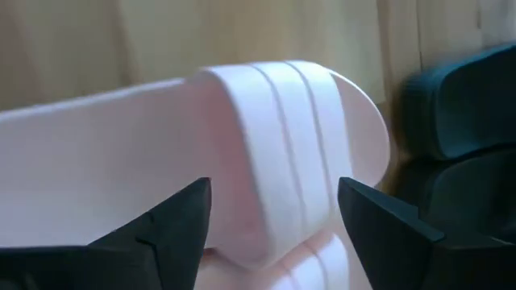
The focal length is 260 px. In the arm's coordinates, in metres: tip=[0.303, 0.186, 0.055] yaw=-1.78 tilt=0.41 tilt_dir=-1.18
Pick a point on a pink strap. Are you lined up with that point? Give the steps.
Pink strap: pixel (281, 145)
Where the gripper would land: (238, 160)
Offset right in the image ≈ 0.009 m
Offset up in the image ≈ 0.016 m
Image right, in the arm's axes = (cos(yaw), sin(yaw)) = (cos(-1.78), sin(-1.78)) = (-0.208, -0.978)
Image up, in the arm's axes = (-sin(yaw), cos(yaw)) = (0.978, -0.208)
Move = offset right * image right + offset up * image up = 0.009 * (-0.208, -0.978) + 0.016 * (0.978, -0.208) = (0.014, -0.012) m
New position = tip + move = (0.303, 0.186) + (0.014, -0.012) = (0.317, 0.174) m
Length of the move = sqrt(0.014^2 + (-0.012)^2) = 0.018 m
Lined up (within 0.02 m)? 0.018 < 0.02, so yes
